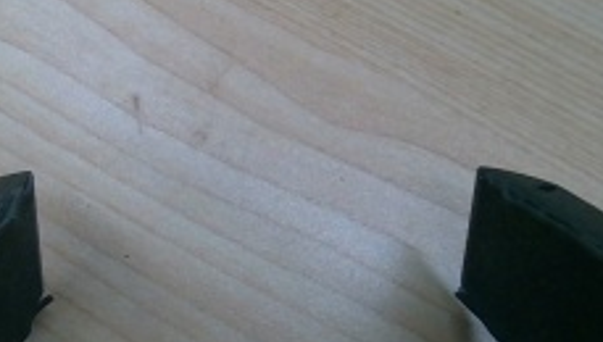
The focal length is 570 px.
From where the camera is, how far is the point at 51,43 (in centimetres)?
12.2

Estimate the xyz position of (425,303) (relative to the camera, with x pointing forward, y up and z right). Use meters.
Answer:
(0.110, -0.024, 0.022)

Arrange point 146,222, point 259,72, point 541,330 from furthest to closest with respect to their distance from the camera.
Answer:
point 259,72
point 146,222
point 541,330

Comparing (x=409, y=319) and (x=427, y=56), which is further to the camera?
(x=427, y=56)

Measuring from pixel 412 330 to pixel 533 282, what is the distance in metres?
0.03

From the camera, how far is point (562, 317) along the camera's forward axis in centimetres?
7.5

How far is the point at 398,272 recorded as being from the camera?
0.365ft

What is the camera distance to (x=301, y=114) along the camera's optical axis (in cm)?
12.4

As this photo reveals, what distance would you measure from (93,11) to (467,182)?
9.1 cm

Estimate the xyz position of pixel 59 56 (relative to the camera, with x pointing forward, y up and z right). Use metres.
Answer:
(0.120, 0.026, -0.054)

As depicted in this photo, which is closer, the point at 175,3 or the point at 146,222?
the point at 146,222

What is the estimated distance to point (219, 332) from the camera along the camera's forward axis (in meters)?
0.10

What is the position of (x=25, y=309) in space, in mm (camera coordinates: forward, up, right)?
(76, -20, -39)

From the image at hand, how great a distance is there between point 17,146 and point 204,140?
0.04 metres

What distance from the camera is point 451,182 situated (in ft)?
0.40

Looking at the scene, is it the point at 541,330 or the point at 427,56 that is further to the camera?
the point at 427,56

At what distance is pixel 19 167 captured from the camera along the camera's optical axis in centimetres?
10.7

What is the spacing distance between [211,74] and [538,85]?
7.3 centimetres

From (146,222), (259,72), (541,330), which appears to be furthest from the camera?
(259,72)

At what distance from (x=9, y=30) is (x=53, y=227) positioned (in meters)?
0.05

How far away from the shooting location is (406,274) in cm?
11.1

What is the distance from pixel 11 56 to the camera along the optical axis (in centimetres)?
11.8

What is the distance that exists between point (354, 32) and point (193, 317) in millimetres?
75
